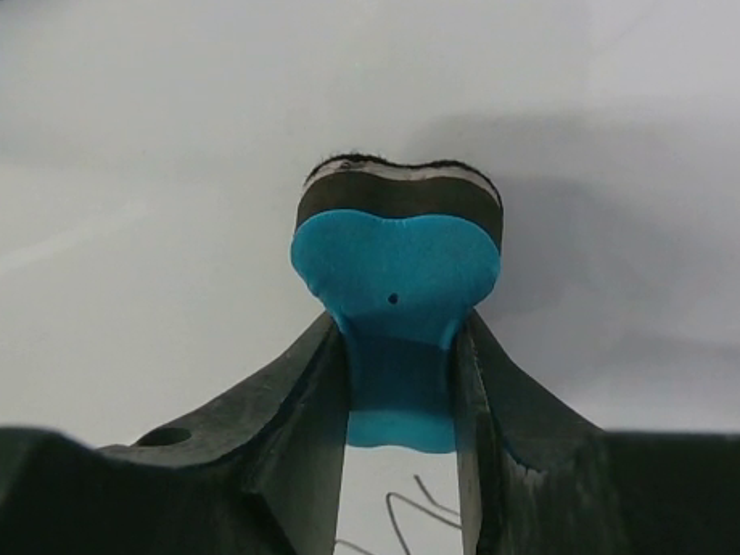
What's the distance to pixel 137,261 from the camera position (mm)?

Pixel 137,261 sits 184 mm from the camera.

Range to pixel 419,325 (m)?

Looking through the camera, pixel 419,325 is about 0.116 m away.

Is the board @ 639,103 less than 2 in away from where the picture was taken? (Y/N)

N

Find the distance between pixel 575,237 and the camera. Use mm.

Pixel 575,237 lies at roughly 146 mm from the camera.

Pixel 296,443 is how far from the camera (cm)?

Along the camera's viewing axis, pixel 296,443 is 8.5 cm out.

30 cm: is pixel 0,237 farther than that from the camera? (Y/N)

N

